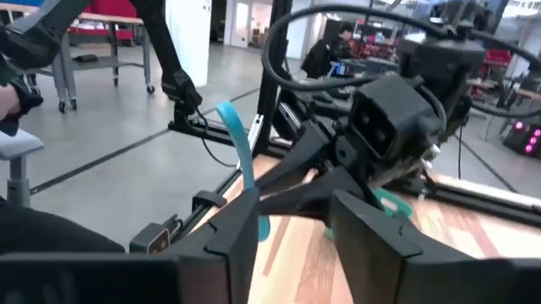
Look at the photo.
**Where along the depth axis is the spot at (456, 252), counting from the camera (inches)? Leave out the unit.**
2.4

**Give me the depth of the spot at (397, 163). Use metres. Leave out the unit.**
0.213

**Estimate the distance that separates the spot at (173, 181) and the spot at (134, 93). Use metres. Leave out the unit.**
2.499

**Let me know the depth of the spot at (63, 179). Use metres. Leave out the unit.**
1.927

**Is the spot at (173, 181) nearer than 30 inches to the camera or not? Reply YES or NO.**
NO

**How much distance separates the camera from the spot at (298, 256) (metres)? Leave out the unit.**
0.431

